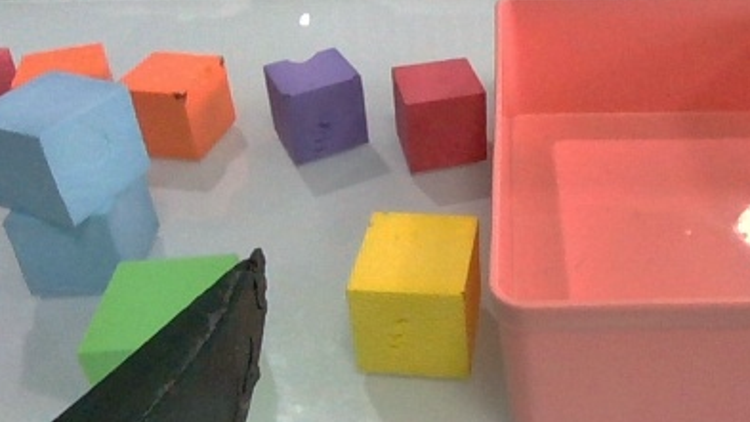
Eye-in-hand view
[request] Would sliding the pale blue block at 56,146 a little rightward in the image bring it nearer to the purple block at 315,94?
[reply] yes
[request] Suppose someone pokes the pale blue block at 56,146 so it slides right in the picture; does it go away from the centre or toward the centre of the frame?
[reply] toward the centre
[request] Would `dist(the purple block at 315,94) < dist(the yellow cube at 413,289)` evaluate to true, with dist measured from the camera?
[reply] no
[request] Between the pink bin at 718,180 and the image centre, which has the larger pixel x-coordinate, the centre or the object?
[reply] the object
